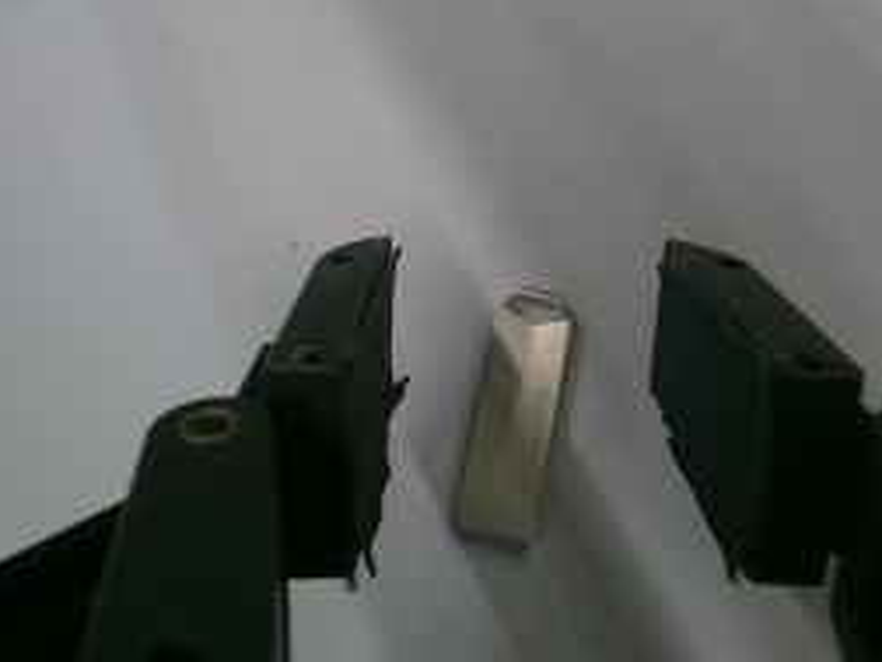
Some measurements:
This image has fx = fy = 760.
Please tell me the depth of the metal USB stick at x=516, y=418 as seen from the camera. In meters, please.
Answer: About 0.117 m from the camera.
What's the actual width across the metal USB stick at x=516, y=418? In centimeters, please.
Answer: About 1.2 cm across.
